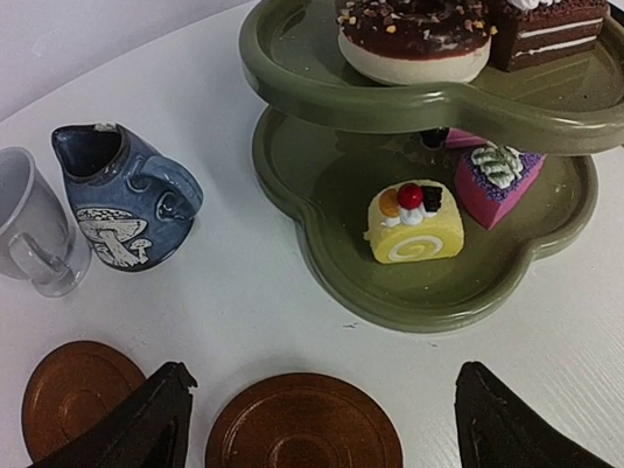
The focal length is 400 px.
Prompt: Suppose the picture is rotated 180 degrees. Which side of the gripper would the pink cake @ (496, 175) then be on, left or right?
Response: Left.

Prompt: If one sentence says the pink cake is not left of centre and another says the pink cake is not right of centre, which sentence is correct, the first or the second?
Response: The first.

